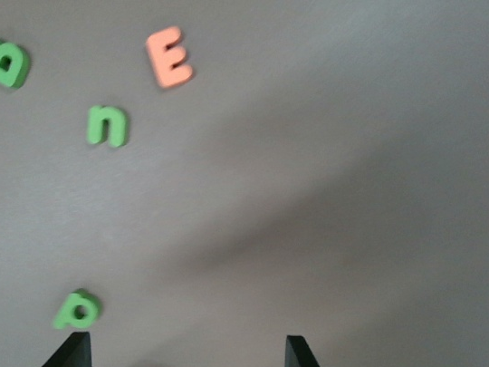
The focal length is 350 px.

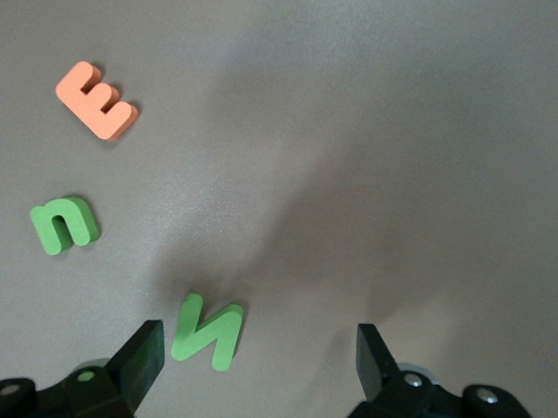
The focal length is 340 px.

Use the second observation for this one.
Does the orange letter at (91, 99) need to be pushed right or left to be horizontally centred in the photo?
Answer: right
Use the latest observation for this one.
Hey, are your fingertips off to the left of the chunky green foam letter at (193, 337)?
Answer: Nope
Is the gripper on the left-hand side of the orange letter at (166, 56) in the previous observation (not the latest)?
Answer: Nope
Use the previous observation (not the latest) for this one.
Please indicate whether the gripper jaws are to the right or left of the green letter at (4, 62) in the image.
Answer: right
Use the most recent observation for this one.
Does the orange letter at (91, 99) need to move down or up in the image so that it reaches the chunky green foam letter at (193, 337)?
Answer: down
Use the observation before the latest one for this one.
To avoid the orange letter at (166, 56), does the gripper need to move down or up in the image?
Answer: down
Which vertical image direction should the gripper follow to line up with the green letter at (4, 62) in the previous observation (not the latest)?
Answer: up
